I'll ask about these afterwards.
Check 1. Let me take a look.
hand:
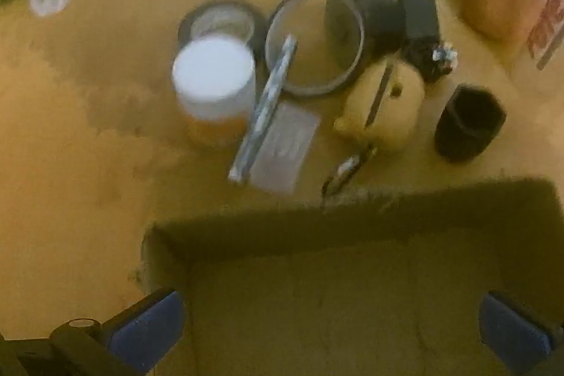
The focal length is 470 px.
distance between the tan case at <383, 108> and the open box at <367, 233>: 8.5 cm
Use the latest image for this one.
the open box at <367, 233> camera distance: 28.9 cm
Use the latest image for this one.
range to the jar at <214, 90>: 27.5 cm
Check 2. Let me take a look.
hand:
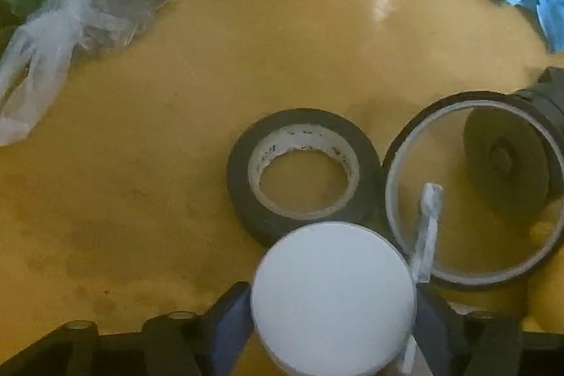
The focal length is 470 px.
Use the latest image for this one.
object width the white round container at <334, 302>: 5.0 cm
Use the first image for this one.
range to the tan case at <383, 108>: 31.0 cm
